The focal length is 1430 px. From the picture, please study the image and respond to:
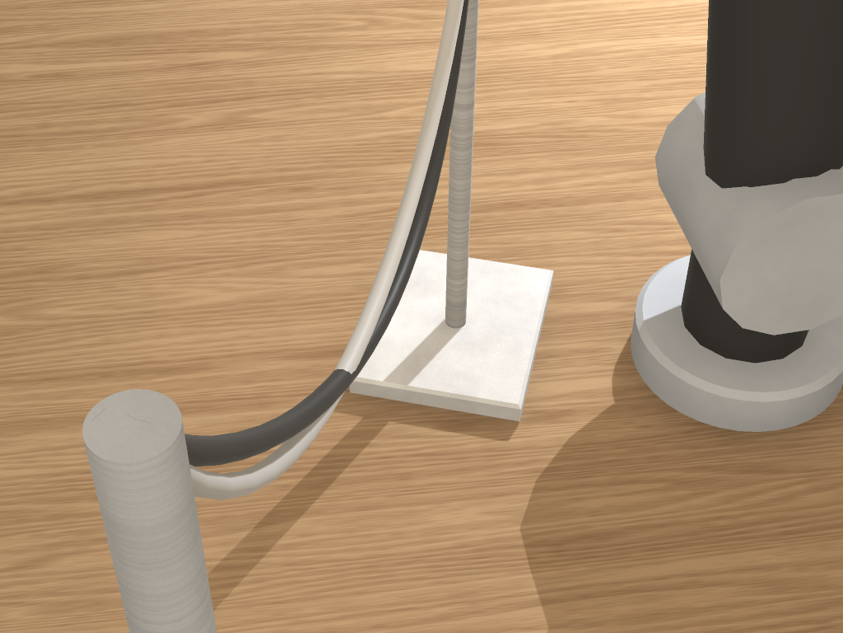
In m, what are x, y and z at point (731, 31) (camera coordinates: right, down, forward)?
(0.156, -0.143, 0.718)

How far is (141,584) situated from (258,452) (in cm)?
9.1

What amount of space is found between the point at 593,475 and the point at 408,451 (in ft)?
0.366

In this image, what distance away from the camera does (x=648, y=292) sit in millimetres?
911

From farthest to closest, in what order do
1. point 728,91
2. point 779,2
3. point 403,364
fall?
point 403,364, point 728,91, point 779,2

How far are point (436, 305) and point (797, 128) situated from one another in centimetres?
27.9

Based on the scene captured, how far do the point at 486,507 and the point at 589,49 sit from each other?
486 mm

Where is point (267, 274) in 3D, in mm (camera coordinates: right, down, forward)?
(-105, -28, 972)

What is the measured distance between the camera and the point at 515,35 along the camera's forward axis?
3.892ft

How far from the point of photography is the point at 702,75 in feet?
3.760

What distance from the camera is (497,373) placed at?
88.6 centimetres

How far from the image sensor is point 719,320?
0.854 metres

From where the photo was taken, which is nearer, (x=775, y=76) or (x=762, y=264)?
(x=775, y=76)

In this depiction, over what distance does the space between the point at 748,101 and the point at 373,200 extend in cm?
35.6

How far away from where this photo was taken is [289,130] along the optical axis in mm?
1089

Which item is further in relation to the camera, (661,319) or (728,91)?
(661,319)

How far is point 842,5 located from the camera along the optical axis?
0.695m

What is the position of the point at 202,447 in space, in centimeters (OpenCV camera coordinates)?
(-6.1, 3.7, 39.8)

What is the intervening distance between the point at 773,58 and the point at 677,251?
0.290 metres

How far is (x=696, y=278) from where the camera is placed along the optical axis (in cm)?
85.8

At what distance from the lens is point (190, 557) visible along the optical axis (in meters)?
0.377

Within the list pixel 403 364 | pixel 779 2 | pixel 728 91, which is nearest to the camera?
pixel 779 2
